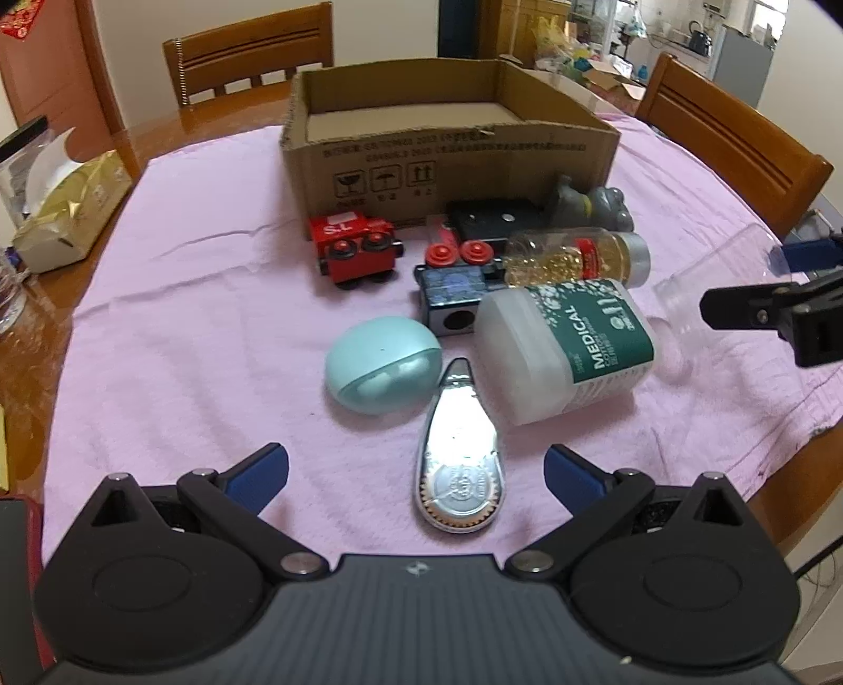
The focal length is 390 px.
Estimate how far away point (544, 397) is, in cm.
16.1
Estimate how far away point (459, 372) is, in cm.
19.6
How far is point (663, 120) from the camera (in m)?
0.51
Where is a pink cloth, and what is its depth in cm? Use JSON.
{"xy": [200, 316], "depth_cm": 22.4}
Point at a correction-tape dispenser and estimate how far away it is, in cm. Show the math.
Pixel: (460, 453)
Edges: (422, 440), (498, 451)
Size in pixels = √((498 − 422)² + (451 − 440)²) = 77 px
Physical size ≈ 3.6 cm
Depth = focal length × physical size / size in pixels = 390 × 3.6 / 77 = 18.2 cm
